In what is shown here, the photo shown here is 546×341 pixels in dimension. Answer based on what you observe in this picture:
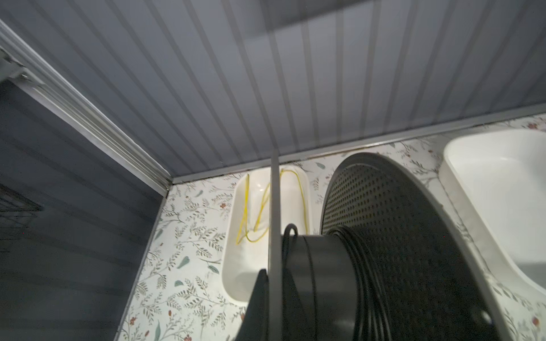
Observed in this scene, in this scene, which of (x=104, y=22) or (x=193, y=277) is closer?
(x=104, y=22)

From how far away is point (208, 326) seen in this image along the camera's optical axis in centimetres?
34.6

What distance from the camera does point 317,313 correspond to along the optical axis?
0.104 m

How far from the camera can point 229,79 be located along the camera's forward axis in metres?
0.386

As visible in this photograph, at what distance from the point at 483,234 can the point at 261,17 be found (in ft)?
1.489

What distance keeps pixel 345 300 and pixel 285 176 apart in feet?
1.068

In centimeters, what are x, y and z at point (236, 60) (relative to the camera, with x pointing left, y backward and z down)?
(6.9, -35.7, -19.3)

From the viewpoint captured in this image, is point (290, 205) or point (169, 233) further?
point (169, 233)

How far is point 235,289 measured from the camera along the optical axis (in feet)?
1.064

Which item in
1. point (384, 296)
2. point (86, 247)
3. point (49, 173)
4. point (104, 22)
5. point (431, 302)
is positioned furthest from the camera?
point (86, 247)

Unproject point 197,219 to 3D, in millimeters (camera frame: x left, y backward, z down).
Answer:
(193, -484, 115)

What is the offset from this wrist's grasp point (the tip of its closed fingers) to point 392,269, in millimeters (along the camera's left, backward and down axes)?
(-61, -2, -5)

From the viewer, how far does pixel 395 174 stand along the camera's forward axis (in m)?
0.102

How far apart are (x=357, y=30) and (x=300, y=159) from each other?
277 mm

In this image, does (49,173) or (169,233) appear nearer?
(49,173)

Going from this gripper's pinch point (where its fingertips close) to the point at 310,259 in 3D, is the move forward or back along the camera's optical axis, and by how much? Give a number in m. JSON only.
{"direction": "forward", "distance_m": 0.023}

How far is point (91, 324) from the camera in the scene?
0.387 m

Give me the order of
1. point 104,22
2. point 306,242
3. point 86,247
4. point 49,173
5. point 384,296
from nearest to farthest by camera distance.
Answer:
point 384,296 → point 306,242 → point 104,22 → point 49,173 → point 86,247

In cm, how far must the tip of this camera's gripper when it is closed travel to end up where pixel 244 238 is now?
33.7

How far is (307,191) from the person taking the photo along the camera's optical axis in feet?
1.226

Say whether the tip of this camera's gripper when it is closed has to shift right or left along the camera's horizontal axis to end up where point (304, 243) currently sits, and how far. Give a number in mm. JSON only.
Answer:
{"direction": "right", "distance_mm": 21}

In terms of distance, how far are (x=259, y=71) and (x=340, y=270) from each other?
0.359 metres

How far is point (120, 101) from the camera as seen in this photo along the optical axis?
0.420 meters

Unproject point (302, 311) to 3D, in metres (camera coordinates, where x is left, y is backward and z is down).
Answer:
(-0.010, -0.068, 0.047)

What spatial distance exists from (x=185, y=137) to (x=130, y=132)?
0.135m

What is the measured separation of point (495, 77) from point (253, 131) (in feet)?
1.693

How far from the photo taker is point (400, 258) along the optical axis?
92 mm
